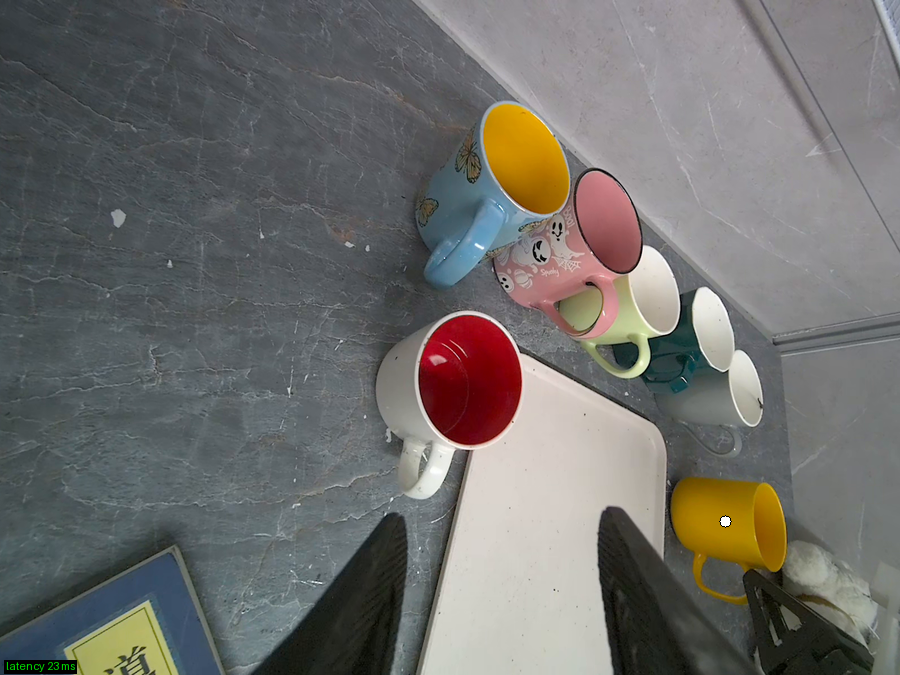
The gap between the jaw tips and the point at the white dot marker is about 17 inches.
